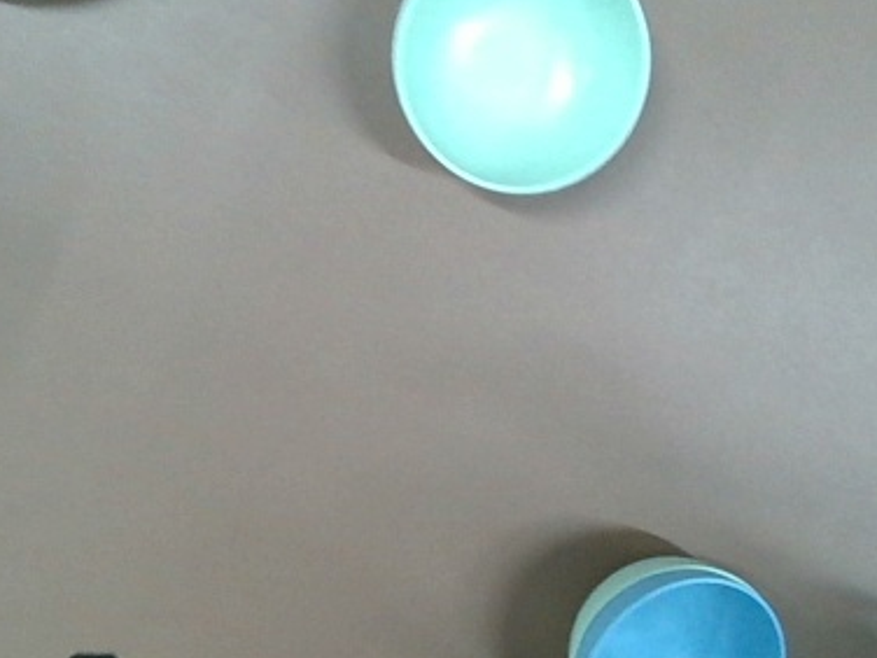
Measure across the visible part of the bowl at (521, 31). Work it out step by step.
True span: about 13.7 cm
Opposite edges: (393, 57), (649, 57)
Apparent span = 649 - 393 = 256 px
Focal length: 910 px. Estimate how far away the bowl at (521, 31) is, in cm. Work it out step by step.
Distance = focal length * true span / apparent span = 910 * 13.7 / 256 = 48.7 cm
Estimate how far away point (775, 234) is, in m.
0.565
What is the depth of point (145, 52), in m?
0.503
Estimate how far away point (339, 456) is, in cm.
56.5
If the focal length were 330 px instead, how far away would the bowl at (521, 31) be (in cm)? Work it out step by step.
Distance = focal length * true span / apparent span = 330 * 13.7 / 256 = 17.7 cm
